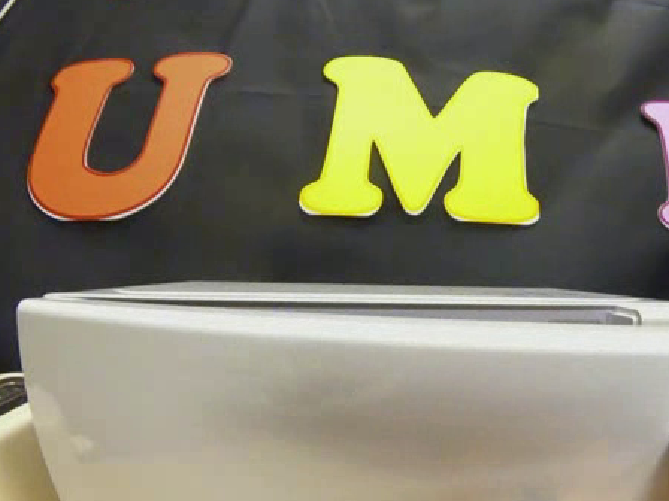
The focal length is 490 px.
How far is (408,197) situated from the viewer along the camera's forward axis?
0.668m

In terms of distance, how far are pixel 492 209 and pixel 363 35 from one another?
39.3 cm

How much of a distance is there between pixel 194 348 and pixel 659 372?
139 mm

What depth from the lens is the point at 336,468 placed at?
0.423 ft

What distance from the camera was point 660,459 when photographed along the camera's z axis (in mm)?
101

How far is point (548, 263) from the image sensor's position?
2.091 feet

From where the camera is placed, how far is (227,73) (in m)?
0.695

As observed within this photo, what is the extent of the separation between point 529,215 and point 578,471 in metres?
0.604

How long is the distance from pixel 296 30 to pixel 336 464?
755mm

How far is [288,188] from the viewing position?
671 mm

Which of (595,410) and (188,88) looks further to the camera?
(188,88)

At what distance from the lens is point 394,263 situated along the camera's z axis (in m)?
0.652

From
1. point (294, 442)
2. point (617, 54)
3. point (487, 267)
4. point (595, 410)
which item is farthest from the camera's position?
point (617, 54)

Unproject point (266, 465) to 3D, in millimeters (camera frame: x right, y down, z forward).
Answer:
(-27, 72, 136)

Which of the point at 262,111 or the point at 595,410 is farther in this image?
the point at 262,111

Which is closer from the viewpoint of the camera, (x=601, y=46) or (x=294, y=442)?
(x=294, y=442)

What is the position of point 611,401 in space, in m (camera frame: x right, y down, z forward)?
(0.073, 0.047, 0.107)

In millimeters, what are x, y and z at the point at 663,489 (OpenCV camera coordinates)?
(91, 82, 99)

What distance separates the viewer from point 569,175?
2.187 feet

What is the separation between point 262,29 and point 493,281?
59.5cm

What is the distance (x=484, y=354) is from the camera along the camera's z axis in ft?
0.390

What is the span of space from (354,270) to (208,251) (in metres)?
0.210

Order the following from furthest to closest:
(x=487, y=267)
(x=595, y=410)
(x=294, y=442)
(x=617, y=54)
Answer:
(x=617, y=54) → (x=487, y=267) → (x=294, y=442) → (x=595, y=410)
